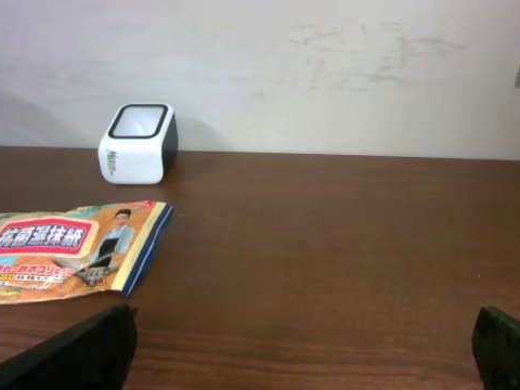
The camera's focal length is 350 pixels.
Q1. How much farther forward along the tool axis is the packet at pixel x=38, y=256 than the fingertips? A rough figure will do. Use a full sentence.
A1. Along where the gripper points, the separation between its tips and the packet at pixel x=38, y=256 is 0.20 m.

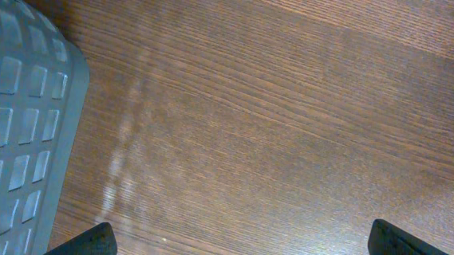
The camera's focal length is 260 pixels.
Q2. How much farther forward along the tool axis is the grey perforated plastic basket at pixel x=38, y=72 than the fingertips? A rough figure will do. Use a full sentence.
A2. Along where the gripper points, the separation between its tips and the grey perforated plastic basket at pixel x=38, y=72 is 0.12 m.

